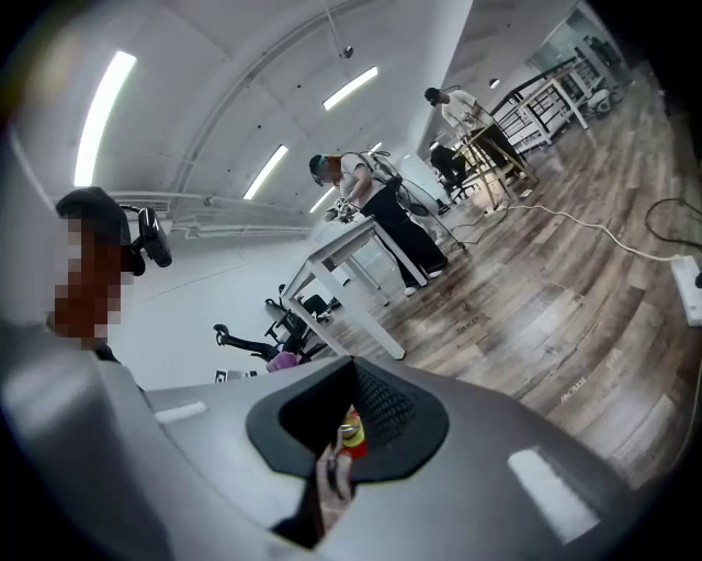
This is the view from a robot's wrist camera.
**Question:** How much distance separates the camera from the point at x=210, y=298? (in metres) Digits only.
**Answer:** 2.209

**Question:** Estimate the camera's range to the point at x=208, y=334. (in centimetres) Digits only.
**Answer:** 186.9

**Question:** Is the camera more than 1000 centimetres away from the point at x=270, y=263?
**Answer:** no

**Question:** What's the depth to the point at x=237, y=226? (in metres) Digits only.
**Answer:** 3.051

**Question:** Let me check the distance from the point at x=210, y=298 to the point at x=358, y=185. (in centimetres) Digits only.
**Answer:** 284.2

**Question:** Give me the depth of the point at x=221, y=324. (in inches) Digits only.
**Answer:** 51.0

